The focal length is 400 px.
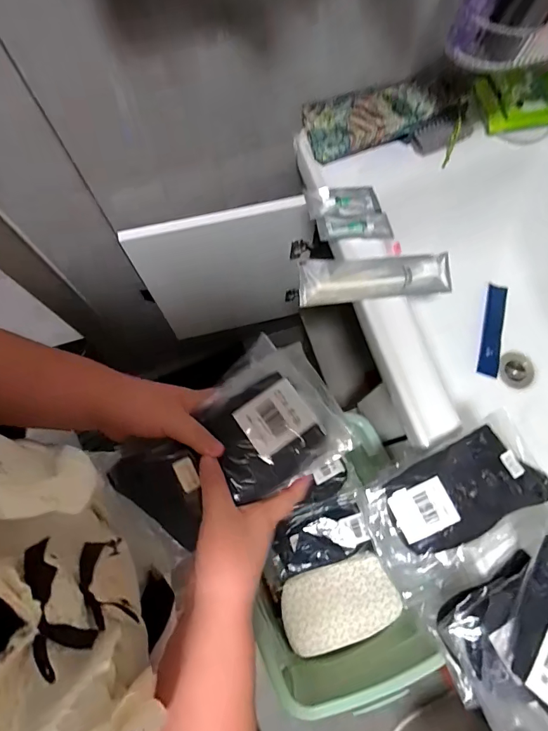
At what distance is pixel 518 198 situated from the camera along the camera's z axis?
2.094ft

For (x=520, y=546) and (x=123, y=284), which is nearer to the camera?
(x=520, y=546)

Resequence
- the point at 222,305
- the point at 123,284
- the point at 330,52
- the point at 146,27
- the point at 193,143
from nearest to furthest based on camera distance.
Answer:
the point at 146,27
the point at 330,52
the point at 193,143
the point at 123,284
the point at 222,305

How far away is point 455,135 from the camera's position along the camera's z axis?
565 millimetres

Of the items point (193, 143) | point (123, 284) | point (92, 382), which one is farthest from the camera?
point (123, 284)

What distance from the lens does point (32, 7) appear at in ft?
1.175

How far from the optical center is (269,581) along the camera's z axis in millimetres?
684

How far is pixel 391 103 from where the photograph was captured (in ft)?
1.788

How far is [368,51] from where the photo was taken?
484 millimetres

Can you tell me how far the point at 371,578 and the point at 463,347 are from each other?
16.25 inches

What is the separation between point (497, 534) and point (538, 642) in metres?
0.093

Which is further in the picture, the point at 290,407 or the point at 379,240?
the point at 379,240

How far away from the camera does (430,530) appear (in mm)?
394

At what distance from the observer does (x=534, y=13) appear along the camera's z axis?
368 millimetres

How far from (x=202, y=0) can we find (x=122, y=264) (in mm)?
469

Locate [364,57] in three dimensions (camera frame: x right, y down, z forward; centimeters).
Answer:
(11.0, -37.5, 49.0)

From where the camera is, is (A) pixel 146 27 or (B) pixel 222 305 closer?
(A) pixel 146 27

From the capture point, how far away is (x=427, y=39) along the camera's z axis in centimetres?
49.4

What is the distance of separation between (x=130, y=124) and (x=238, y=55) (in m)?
0.159

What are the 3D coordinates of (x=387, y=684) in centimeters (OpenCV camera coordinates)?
(15.1, 42.5, 53.5)

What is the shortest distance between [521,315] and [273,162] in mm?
492

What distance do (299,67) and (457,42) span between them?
168 mm

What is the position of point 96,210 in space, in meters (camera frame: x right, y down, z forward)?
(-0.268, -0.233, 0.608)
